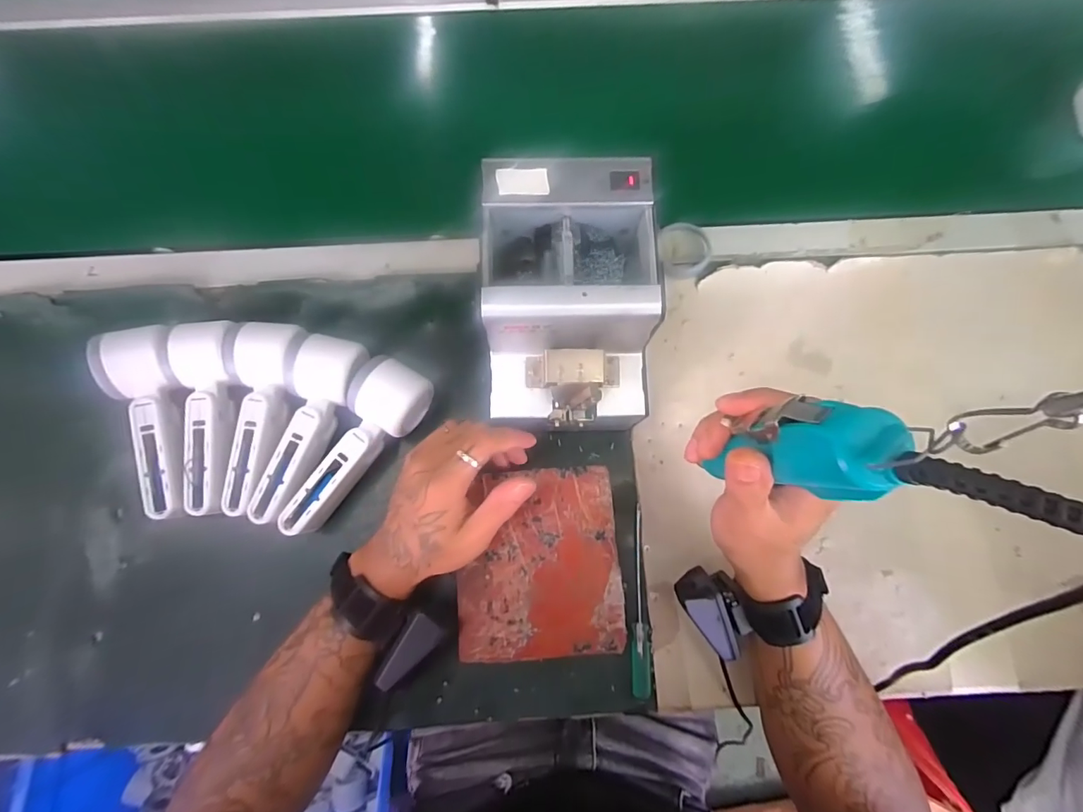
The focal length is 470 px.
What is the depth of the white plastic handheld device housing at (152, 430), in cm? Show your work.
Edges: (125, 329), (163, 518)
Physical span ≈ 16.2 cm
Apparent span = √((163 - 125)² + (518 - 329)²) = 193 px
Distance from the camera = focal length × physical span / apparent span = 470 × 16.2 / 193 = 39.5 cm
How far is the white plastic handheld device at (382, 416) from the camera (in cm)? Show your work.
Edges: (393, 358), (295, 535)
Physical span ≈ 17.2 cm
Apparent span = √((393 - 295)² + (535 - 358)²) = 202 px
Distance from the camera = focal length × physical span / apparent span = 470 × 17.2 / 202 = 40.0 cm
